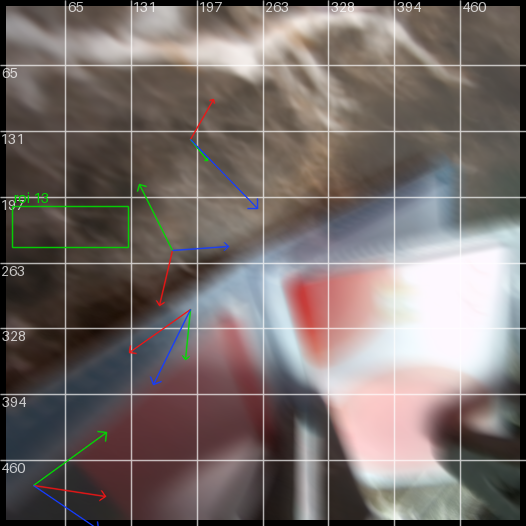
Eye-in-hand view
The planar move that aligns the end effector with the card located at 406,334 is 2.8 cm to the right and 3.3 cm up.
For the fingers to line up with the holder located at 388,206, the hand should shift 2.7 cm to the right.
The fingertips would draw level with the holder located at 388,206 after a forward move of 2.4 cm.
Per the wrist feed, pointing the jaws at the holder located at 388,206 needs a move up.
